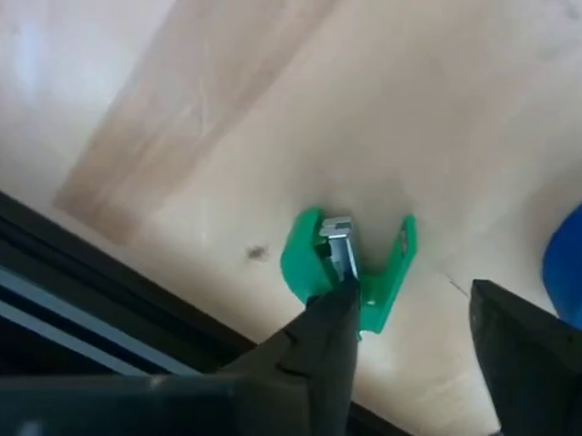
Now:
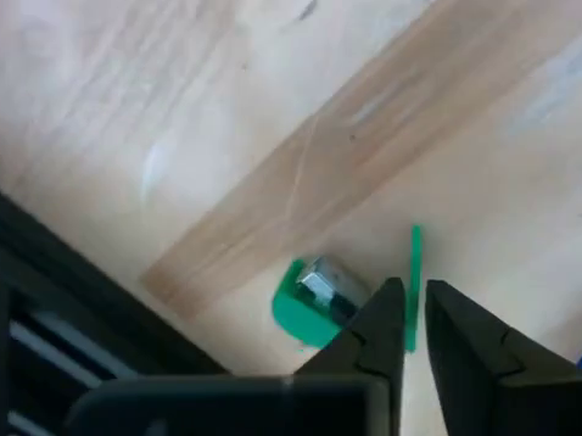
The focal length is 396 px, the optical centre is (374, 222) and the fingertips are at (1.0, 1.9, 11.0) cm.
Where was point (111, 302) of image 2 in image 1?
[35, 236]
